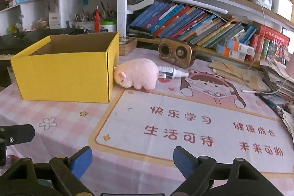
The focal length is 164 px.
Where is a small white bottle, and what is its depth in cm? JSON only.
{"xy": [171, 72], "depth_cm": 45.4}
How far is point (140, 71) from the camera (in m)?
0.370
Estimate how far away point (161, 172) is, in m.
0.230
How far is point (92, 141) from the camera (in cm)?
27.2
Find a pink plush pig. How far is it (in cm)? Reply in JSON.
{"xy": [138, 74], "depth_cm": 37.2}
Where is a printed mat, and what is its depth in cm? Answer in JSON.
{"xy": [193, 126], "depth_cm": 31.1}
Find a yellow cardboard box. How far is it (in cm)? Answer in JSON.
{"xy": [66, 76], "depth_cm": 31.7}
